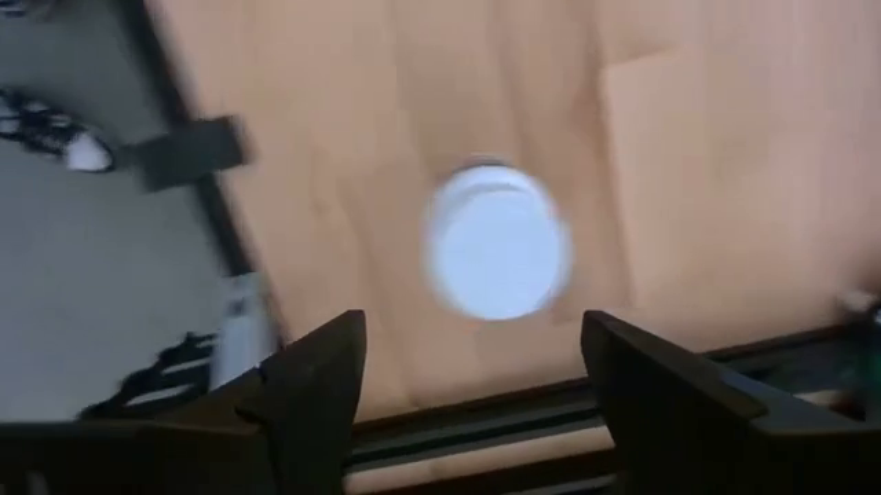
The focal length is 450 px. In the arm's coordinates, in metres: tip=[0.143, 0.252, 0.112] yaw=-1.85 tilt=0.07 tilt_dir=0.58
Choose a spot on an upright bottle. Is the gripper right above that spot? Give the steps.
Upright bottle: pixel (497, 248)
Where the gripper would land: (476, 277)
Gap right in the picture ≈ 0.007 m
Gap up in the picture ≈ 0.009 m
Picture right, in the arm's axes = (cos(yaw), sin(yaw)) = (cos(-1.85), sin(-1.85)) = (-0.276, -0.961)
Picture up, in the arm's axes = (-sin(yaw), cos(yaw)) = (0.961, -0.276)
Move = gap right * picture right + gap up * picture up = 0.007 * (-0.276, -0.961) + 0.009 * (0.961, -0.276) = (0.007, -0.009) m
Target = tip + move = (0.143, 0.252) + (0.007, -0.009) = (0.150, 0.243) m
Length of the move = sqrt(0.007^2 + (-0.009)^2) = 0.011 m
Lined up (within 0.02 m)? 0.011 < 0.02, so yes
